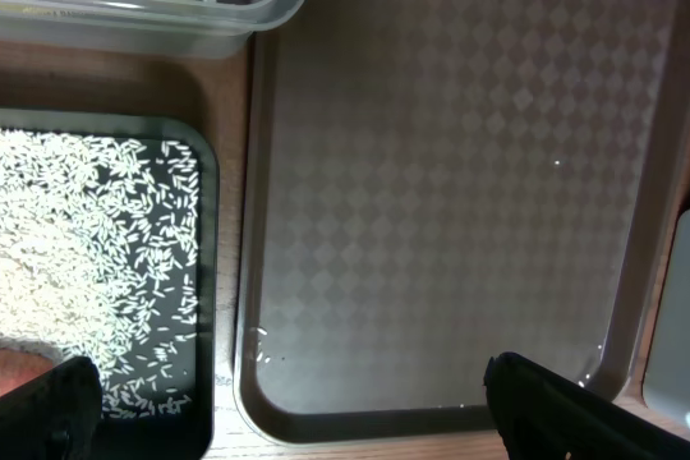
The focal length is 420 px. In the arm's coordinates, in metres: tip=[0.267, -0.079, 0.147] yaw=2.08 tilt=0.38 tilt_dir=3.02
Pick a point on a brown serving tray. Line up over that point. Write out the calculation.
Brown serving tray: pixel (468, 123)
Going straight down, the gripper lands at: (229, 248)
Error right in the image ≈ 0.151 m
Error up in the image ≈ 0.076 m
Image right, in the arm's axes = (cos(yaw), sin(yaw)) = (cos(2.08), sin(2.08)) = (-0.487, 0.873)
Image up, in the arm's axes = (-sin(yaw), cos(yaw)) = (-0.873, -0.487)
Move = error right * image right + error up * image up = 0.151 * (-0.487, 0.873) + 0.076 * (-0.873, -0.487) = (-0.140, 0.095) m
New position = tip + move = (0.267, -0.079) + (-0.140, 0.095) = (0.127, 0.016) m
Length of the move = sqrt((-0.140)^2 + 0.095^2) = 0.169 m
Lined up before the move (within 0.02 m)? 0.169 >= 0.02, so no
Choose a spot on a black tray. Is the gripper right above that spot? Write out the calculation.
Black tray: pixel (169, 436)
Going straight down, the gripper lands at: (229, 248)
Error right in the image ≈ -0.039 m
Error up in the image ≈ -0.112 m
Image right, in the arm's axes = (cos(yaw), sin(yaw)) = (cos(2.08), sin(2.08)) = (-0.487, 0.873)
Image up, in the arm's axes = (-sin(yaw), cos(yaw)) = (-0.873, -0.487)
Move = error right * image right + error up * image up = -0.039 * (-0.487, 0.873) + (-0.112) * (-0.873, -0.487) = (0.117, 0.020) m
New position = tip + move = (0.267, -0.079) + (0.117, 0.020) = (0.384, -0.059) m
Length of the move = sqrt(0.117^2 + 0.020^2) = 0.119 m
Lined up (within 0.02 m)? 0.119 >= 0.02, so no
